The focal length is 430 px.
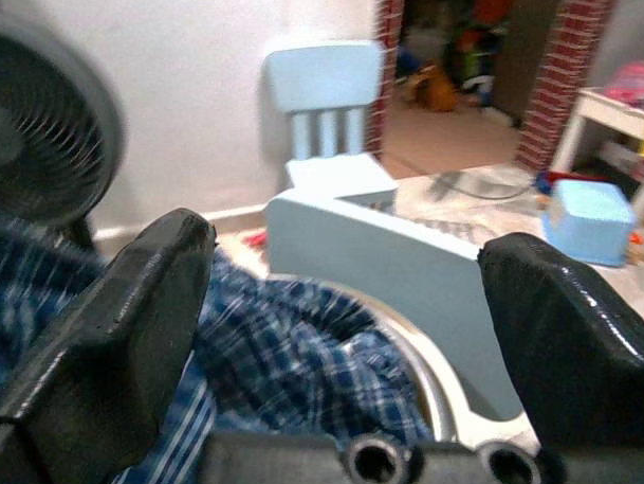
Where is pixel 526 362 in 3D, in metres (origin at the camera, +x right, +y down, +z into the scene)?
(0.040, 0.023, 0.084)

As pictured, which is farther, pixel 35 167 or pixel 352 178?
pixel 352 178

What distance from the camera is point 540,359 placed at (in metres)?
0.078

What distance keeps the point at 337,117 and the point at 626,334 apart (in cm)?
127.9

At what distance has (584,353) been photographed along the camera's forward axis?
0.219ft

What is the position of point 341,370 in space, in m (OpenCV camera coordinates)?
(0.012, 0.081, 0.271)

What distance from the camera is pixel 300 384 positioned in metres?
0.262

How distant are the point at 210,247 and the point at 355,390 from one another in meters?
0.191

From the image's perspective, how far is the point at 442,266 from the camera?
1.394 ft

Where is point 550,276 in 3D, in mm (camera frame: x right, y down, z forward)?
(40, 6, 76)

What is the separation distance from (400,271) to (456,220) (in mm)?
1105

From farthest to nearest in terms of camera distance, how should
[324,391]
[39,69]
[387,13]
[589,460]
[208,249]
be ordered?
[387,13], [39,69], [324,391], [208,249], [589,460]

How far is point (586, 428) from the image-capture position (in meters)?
0.067

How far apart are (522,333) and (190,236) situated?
68mm

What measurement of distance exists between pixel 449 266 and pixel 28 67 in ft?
1.644

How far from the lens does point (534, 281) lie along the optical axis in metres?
0.081

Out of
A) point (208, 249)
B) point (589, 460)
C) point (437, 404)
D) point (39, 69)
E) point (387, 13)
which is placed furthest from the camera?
point (387, 13)

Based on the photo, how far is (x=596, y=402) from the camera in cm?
6.5

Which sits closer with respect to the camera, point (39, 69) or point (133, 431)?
point (133, 431)

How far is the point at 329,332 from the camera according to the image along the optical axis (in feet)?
1.060

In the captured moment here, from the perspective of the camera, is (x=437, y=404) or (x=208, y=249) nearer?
(x=208, y=249)

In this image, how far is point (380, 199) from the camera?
1174 millimetres

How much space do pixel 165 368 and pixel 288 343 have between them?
198mm
